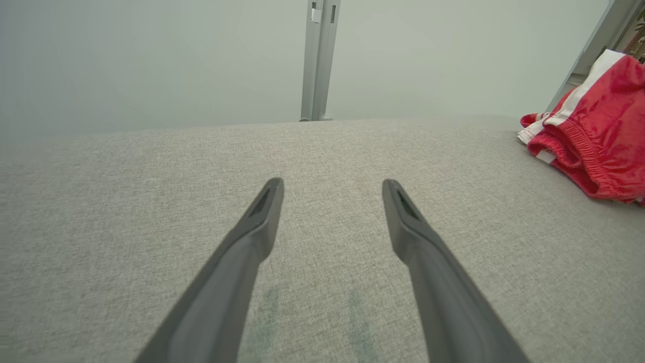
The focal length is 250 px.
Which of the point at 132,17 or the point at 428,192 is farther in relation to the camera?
the point at 132,17

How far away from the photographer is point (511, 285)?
0.163 metres

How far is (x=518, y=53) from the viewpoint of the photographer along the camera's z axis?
2.544 feet

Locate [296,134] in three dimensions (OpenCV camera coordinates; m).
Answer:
(-0.033, -0.049, 0.313)

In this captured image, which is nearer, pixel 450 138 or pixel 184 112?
pixel 450 138

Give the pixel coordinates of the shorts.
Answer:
(599, 135)

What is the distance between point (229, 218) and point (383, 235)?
0.115 meters

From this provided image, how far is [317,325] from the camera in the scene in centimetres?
12.9

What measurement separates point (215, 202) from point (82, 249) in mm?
84

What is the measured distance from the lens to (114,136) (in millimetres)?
275

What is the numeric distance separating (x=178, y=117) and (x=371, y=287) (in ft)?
1.925

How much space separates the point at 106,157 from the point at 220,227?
0.154m

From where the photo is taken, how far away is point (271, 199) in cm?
9.0

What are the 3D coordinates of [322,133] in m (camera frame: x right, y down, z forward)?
(0.000, -0.051, 0.322)

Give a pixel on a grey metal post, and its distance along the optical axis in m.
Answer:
(318,61), 0.605 m

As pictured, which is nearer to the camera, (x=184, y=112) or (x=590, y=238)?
(x=590, y=238)

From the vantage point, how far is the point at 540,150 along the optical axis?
33.2 centimetres

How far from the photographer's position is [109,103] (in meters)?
0.500

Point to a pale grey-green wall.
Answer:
(151,61)

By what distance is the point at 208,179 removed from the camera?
8.39 inches
